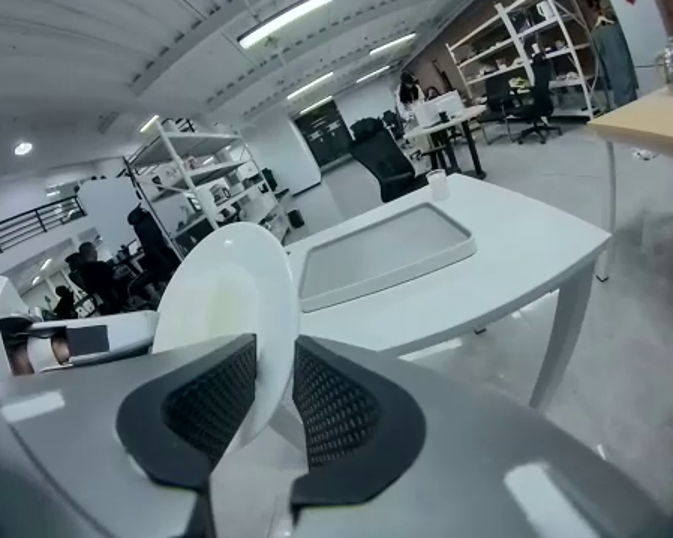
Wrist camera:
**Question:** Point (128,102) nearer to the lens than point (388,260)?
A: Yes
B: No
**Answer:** B: No

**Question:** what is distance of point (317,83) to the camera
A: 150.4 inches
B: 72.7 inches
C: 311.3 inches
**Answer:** A: 150.4 inches

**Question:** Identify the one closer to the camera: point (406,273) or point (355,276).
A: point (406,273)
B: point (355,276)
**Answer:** A: point (406,273)

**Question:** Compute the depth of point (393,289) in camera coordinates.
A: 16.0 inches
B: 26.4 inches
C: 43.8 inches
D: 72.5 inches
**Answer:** A: 16.0 inches

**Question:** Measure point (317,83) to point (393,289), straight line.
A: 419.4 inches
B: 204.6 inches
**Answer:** B: 204.6 inches

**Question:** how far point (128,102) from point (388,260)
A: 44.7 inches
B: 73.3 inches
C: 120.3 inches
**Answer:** C: 120.3 inches

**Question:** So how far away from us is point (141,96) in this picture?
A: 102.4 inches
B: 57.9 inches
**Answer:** B: 57.9 inches

